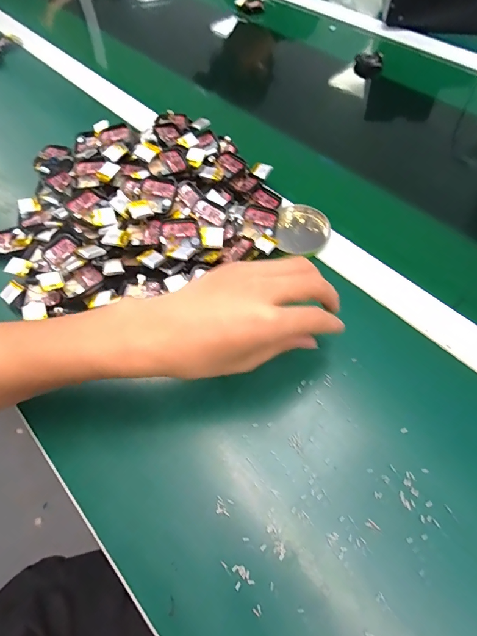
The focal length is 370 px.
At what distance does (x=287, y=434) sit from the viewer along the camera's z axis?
0.955 feet

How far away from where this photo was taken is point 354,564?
245 mm

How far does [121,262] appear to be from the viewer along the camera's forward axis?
0.35 meters

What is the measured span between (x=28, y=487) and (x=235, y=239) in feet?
3.10

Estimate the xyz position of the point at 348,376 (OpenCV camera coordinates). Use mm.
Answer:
(92, 49, 312)

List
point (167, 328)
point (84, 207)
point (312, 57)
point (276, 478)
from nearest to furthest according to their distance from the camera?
point (167, 328) < point (276, 478) < point (84, 207) < point (312, 57)

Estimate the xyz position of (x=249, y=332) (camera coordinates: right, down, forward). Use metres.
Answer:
(0.007, 0.009, 0.227)

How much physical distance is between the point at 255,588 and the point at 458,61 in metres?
0.76

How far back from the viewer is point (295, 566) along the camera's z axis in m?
0.25

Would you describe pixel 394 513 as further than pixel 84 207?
No

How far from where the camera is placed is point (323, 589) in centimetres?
23.9

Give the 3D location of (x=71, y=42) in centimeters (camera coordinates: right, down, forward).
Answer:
(-70.3, -116.0, 157.6)

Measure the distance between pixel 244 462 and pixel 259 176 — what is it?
1.006 ft

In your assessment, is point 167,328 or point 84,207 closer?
point 167,328

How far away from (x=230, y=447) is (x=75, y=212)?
26.1cm

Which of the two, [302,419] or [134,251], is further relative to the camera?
[134,251]

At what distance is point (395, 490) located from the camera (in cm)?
26.6

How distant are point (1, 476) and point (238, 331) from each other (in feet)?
3.39

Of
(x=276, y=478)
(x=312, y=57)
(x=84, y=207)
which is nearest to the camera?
(x=276, y=478)

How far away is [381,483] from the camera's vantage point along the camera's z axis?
268 mm

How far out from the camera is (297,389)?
1.012 ft

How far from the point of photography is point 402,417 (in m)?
0.29

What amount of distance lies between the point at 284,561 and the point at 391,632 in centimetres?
7.2
